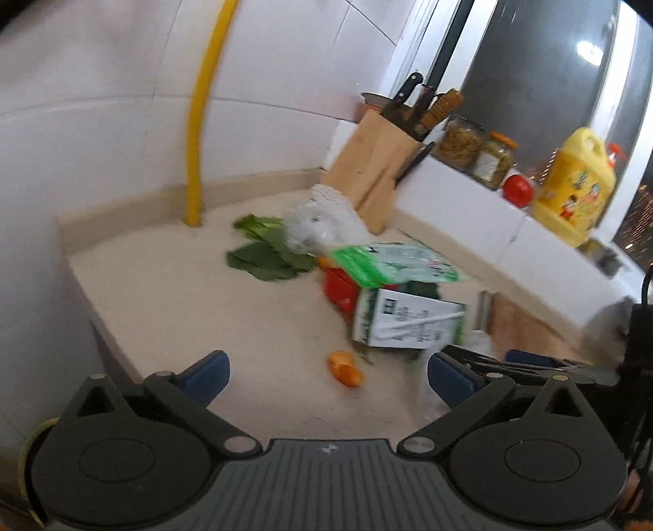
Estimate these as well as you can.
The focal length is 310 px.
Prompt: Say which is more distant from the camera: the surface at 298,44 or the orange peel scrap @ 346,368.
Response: That's the surface at 298,44.

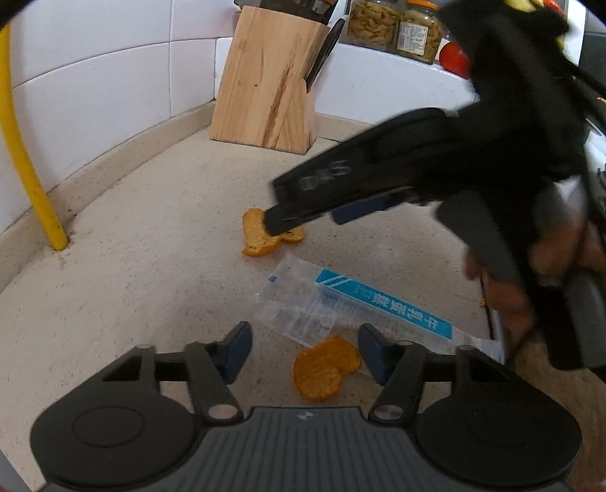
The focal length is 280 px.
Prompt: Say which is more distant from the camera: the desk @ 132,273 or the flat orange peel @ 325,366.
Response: That's the desk.

